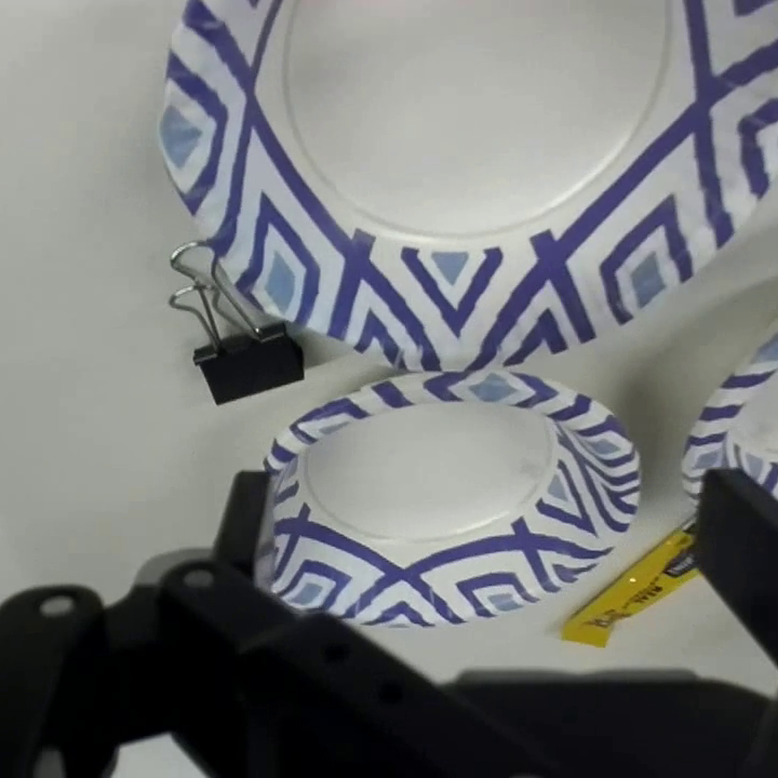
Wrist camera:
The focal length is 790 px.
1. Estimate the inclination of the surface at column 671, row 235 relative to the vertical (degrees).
32°
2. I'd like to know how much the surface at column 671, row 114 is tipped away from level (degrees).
70°
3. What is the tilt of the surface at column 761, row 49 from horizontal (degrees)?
59°
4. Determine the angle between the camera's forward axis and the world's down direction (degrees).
45°
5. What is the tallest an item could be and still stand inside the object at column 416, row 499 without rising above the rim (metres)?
0.03 meters
